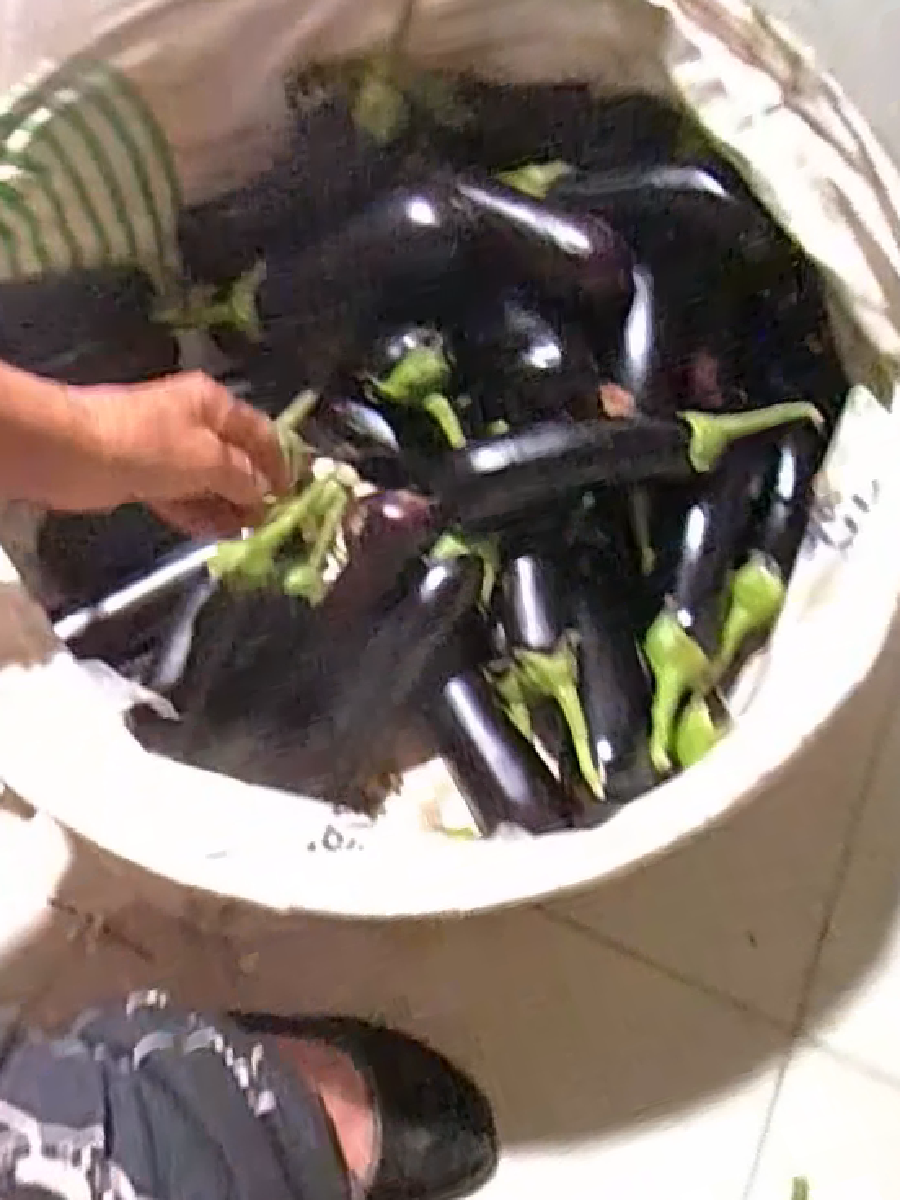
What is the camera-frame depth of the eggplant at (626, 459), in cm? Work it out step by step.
Edge pixels: (432, 506), (813, 407)
Physical size across the view ≈ 25.2 cm
Apparent size = √((813 − 432)² + (506 − 407)²) = 394 px
Focal length ≈ 930 px
Distance from the camera = focal length × physical size / apparent size = 930 × 25.2 / 394 = 59.5 cm
